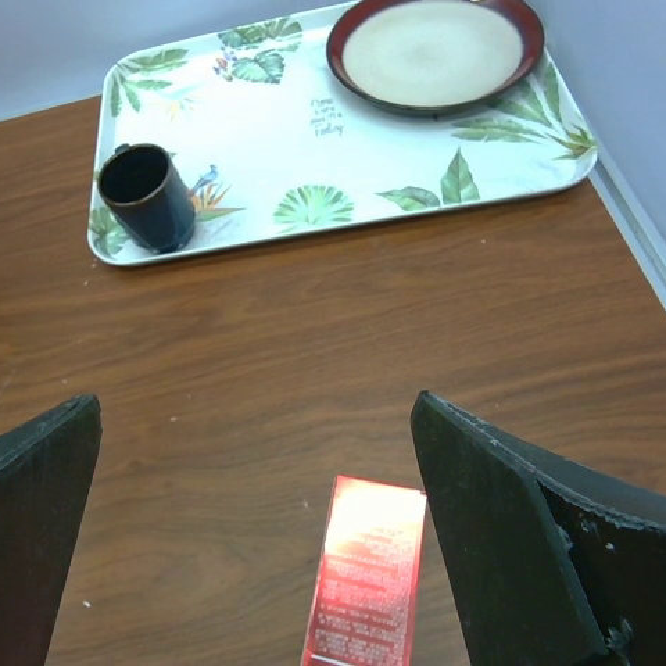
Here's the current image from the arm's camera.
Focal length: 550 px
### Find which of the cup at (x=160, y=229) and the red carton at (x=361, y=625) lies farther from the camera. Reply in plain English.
Measured from the camera, the farther of the cup at (x=160, y=229) and the red carton at (x=361, y=625) is the cup.

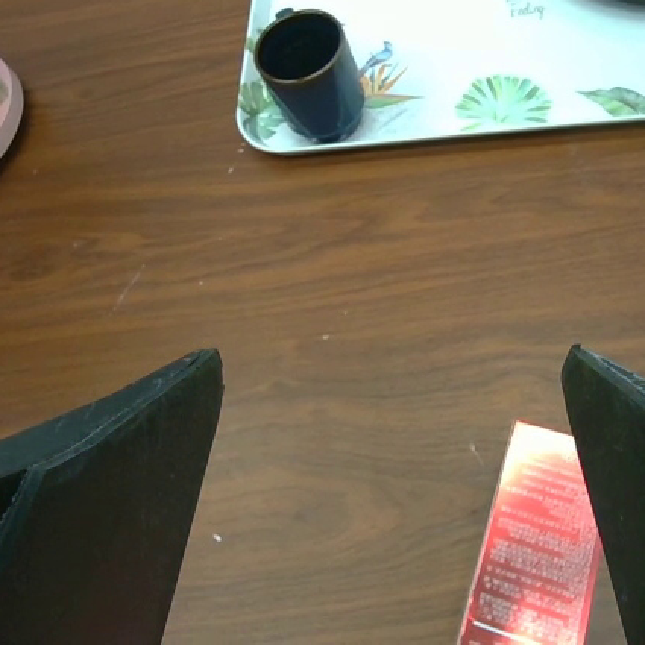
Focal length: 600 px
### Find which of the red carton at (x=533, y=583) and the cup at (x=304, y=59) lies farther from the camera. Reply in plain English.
Measured from the camera, the farther of the red carton at (x=533, y=583) and the cup at (x=304, y=59) is the cup.

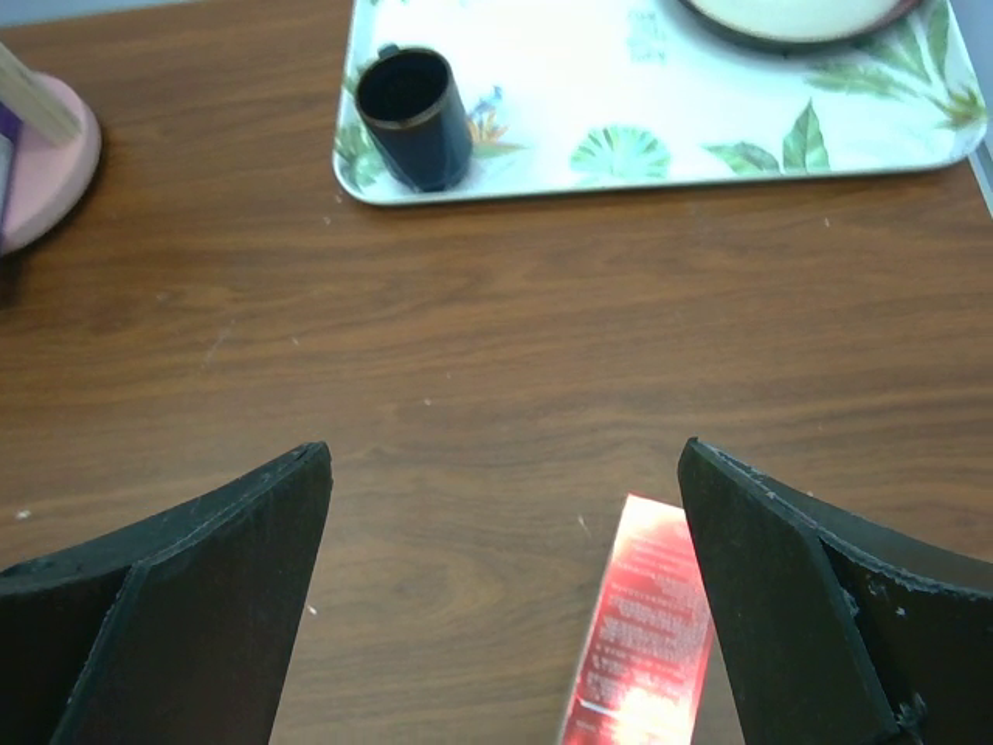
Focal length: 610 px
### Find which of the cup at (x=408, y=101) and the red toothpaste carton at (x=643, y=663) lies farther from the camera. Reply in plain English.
Measured from the camera, the farther of the cup at (x=408, y=101) and the red toothpaste carton at (x=643, y=663) is the cup.

